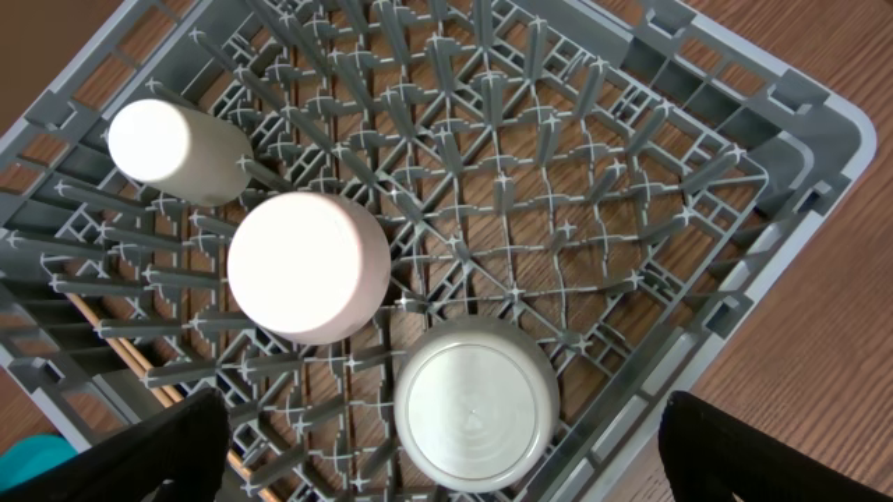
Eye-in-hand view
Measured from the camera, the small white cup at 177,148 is 30.6 cm away.
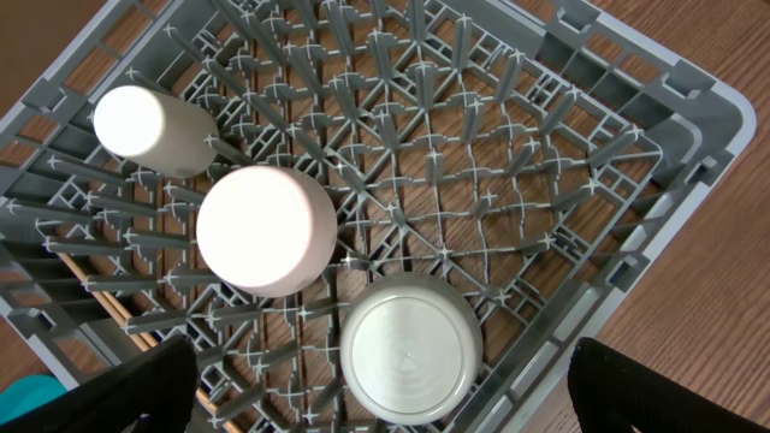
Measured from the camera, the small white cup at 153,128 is 30.6 cm away.
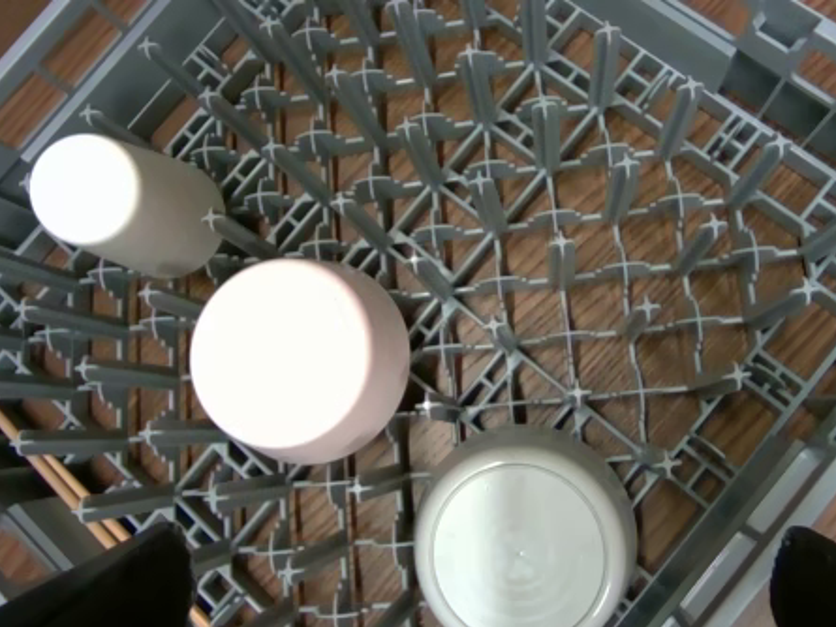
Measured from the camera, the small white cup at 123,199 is 30.6 cm away.
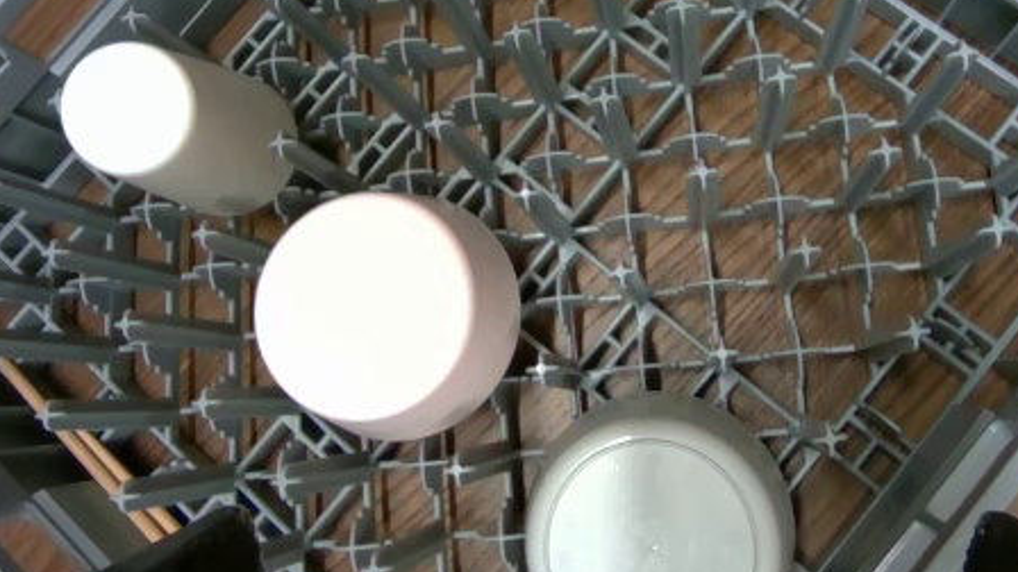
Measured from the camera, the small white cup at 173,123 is 30.7 cm away.
